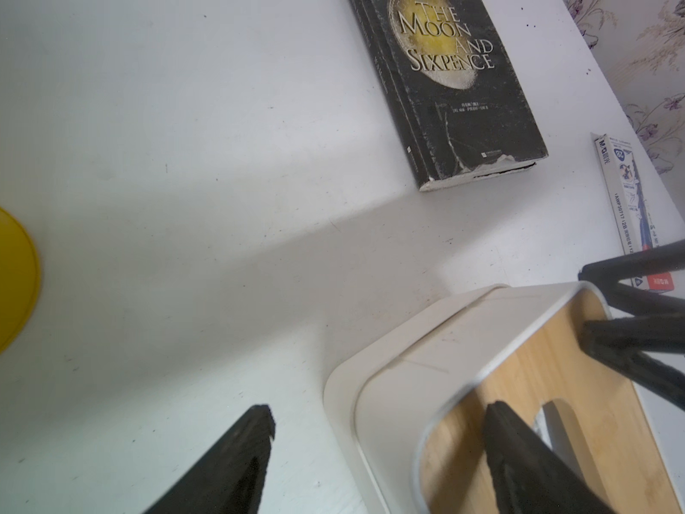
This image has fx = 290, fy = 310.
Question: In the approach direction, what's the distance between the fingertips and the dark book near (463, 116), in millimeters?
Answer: 219 mm

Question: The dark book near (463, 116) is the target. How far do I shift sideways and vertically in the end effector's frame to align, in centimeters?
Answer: 7.5 cm to the right, then 7.4 cm up

